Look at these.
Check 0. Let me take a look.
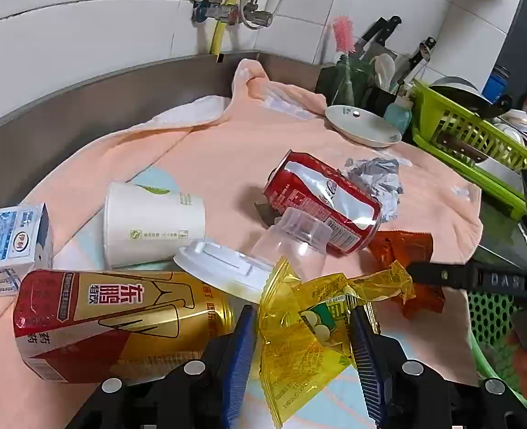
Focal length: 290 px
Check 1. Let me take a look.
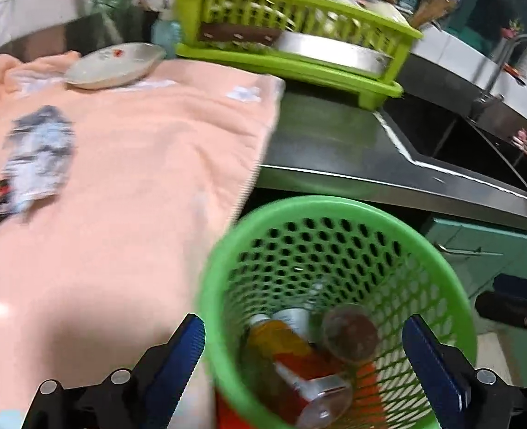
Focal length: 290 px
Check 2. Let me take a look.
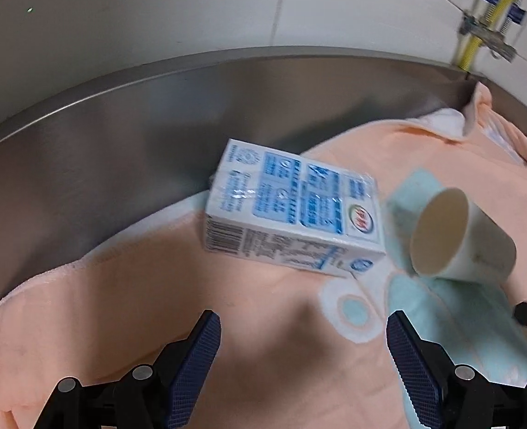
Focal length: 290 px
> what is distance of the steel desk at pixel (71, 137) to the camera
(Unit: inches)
4.8
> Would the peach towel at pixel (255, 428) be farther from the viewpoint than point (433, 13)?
No
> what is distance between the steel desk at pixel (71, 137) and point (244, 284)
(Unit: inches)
5.4
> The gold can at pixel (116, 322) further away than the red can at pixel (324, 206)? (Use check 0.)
No
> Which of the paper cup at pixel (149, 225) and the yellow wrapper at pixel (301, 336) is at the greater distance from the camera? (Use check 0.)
paper cup
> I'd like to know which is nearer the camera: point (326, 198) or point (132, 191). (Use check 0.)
point (132, 191)
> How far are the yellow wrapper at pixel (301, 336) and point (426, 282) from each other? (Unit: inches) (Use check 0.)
4.9
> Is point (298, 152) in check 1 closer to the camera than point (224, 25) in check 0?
Yes
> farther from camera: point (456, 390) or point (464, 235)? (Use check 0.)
point (464, 235)
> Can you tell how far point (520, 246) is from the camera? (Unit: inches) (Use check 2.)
9.9
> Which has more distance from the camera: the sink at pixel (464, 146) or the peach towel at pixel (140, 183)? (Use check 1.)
sink
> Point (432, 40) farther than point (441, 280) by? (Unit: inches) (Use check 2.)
3.9
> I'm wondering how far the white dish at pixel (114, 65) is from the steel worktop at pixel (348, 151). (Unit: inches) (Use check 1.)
17.4
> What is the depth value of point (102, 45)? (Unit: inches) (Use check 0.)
10.9
